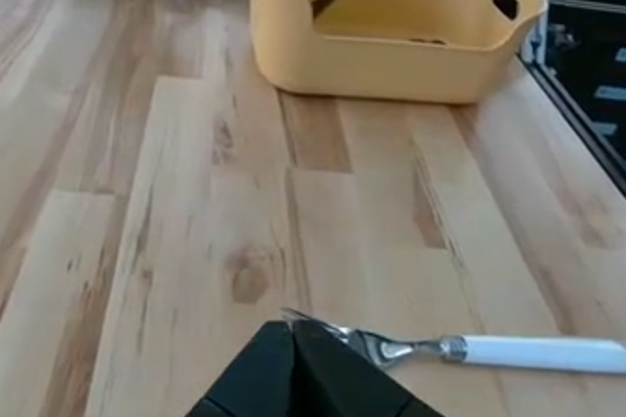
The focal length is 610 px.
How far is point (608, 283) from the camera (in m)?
0.329
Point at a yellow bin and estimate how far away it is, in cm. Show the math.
Pixel: (442, 60)
Edges: (252, 5), (526, 34)
Size in pixels = √((526 − 252)² + (34 − 5)²) = 276 px
Physical size ≈ 19.1 cm
Distance = focal length × physical size / size in pixels = 610 × 19.1 / 276 = 42.2 cm
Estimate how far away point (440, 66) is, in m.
0.425
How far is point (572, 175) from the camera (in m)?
0.407
